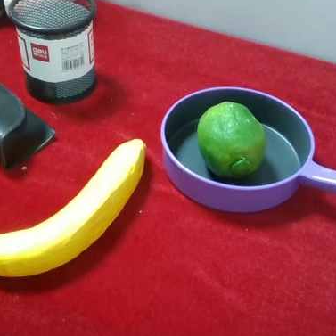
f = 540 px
- i wonder if the lime seen at (232,138) is wider than 8 cm
Return a boolean.
= False
- How far would I have to move to get from the pan seen at (187,175) to the lime seen at (232,138) in a straight line? (Unit: cm) A rough figure will do. Just the number.
= 5
